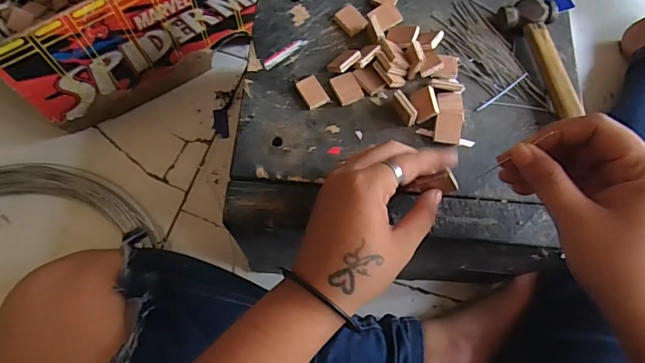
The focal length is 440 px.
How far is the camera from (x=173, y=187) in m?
0.539

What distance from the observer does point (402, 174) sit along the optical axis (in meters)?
0.268

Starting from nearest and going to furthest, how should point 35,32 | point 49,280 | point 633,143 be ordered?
point 633,143, point 49,280, point 35,32

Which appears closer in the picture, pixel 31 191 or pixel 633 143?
pixel 633 143

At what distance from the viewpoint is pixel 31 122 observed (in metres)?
0.563

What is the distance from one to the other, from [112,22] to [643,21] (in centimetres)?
68.6

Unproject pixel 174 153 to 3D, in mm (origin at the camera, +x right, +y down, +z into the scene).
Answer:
(-188, -35, 558)

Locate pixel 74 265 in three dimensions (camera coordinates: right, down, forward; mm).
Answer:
(-208, 70, 367)

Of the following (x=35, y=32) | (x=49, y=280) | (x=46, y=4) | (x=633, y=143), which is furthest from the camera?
(x=46, y=4)

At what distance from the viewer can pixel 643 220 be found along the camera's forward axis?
21.5 centimetres

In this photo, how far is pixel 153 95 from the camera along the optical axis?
0.580 metres

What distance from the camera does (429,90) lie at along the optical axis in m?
0.340

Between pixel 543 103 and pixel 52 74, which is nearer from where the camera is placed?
pixel 543 103

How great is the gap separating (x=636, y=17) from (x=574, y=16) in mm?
81

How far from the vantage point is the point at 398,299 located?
50.1 cm

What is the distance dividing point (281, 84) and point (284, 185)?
8.7cm

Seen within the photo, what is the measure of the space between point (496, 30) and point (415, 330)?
0.294 meters

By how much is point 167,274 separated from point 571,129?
31.3 cm

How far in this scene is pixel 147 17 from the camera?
0.473 m

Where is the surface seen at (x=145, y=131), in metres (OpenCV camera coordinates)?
(-0.230, -0.065, 0.572)

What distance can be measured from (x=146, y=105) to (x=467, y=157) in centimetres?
43.3

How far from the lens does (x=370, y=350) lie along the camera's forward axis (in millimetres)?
422

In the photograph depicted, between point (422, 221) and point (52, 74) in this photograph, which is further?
point (52, 74)
